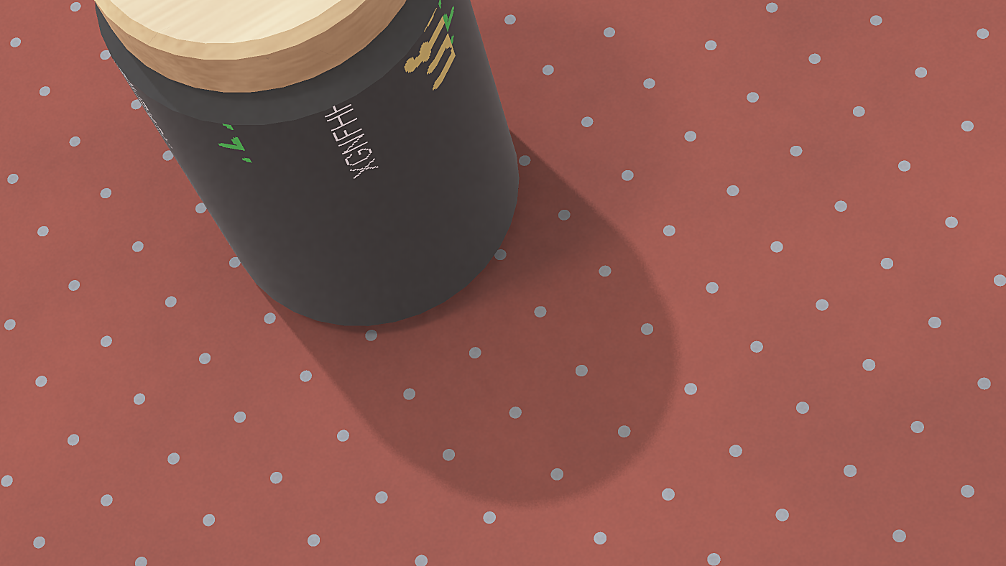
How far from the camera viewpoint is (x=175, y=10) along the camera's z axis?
34.0 centimetres

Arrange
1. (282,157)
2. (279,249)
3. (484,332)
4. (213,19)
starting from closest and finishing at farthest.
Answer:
(213,19)
(282,157)
(279,249)
(484,332)

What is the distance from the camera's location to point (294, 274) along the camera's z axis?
412 millimetres

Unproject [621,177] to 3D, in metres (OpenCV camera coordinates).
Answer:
(0.026, -0.023, 0.445)

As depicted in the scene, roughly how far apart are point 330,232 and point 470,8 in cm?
5.1

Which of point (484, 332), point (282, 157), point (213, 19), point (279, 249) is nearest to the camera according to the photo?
point (213, 19)

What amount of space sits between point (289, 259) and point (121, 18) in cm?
7.8

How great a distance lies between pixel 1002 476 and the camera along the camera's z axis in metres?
0.405

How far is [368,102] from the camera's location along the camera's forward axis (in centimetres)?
35.5

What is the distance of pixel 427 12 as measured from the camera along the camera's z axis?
0.355 metres

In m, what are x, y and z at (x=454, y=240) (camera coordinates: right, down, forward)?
(-0.010, -0.009, 0.415)

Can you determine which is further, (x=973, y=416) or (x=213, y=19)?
(x=973, y=416)

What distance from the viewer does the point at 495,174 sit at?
16.43 inches

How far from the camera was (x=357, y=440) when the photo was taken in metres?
0.429

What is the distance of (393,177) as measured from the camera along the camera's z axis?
14.97 inches

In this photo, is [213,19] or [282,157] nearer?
[213,19]

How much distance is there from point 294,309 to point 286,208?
5.6 cm

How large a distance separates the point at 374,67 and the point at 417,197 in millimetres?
46

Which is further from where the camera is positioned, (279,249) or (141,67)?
(279,249)

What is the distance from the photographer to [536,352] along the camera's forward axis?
0.431 m

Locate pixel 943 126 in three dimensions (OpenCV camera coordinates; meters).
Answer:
(0.096, -0.034, 0.439)

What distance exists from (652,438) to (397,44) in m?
0.111
